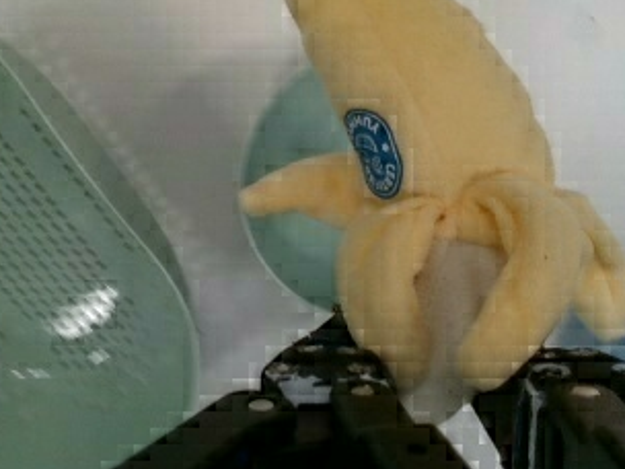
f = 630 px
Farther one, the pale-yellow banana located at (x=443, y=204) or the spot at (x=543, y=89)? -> spot at (x=543, y=89)
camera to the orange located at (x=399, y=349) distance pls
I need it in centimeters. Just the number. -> Orange not visible.
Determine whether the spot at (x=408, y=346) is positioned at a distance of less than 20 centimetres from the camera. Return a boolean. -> True
